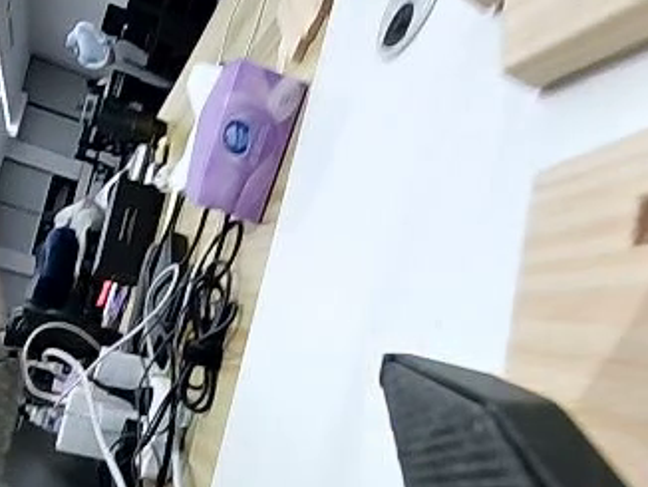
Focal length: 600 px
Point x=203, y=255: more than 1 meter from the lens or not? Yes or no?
No.
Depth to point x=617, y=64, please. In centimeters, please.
About 22.9 centimeters.
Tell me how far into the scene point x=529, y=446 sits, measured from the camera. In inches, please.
About 2.5 inches.
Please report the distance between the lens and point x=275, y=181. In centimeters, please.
About 54.0 centimeters.
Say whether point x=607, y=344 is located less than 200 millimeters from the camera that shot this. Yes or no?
Yes.
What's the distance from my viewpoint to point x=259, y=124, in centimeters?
About 52.0 centimeters.
